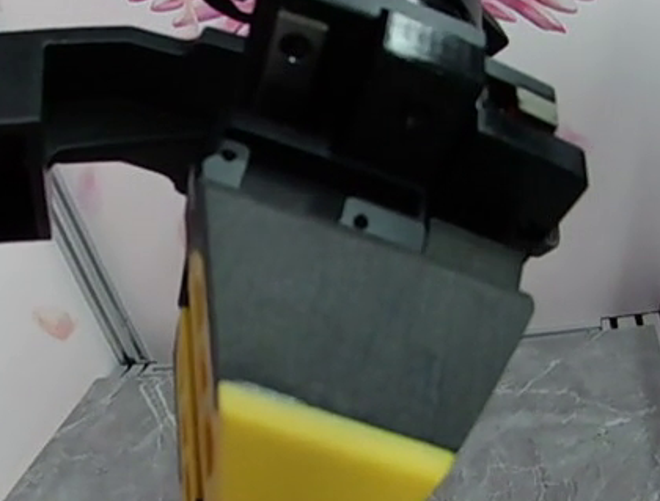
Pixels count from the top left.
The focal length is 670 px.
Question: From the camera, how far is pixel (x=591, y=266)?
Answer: Maybe 68.8cm.

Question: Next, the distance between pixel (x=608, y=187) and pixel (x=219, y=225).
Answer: I get 63.1cm.

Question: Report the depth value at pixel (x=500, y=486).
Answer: Somewhere near 49.4cm.

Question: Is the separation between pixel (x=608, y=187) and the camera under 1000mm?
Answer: Yes

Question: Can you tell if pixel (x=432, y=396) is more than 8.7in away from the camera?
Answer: No

